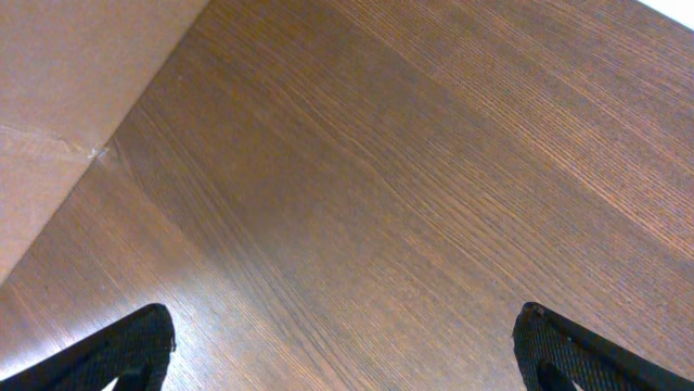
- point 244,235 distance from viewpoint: 36.2 cm
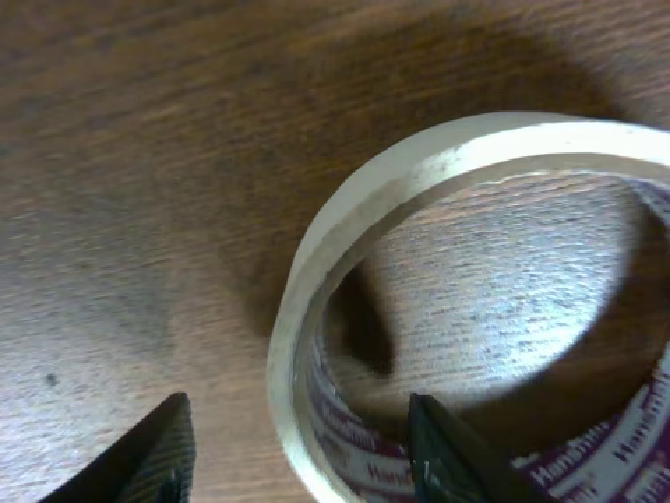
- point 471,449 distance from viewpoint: 7.0 cm
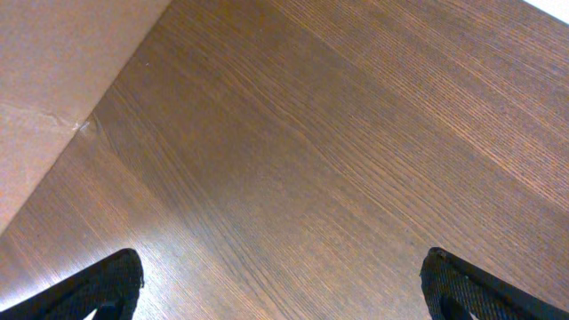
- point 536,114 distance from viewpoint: 28.5 cm
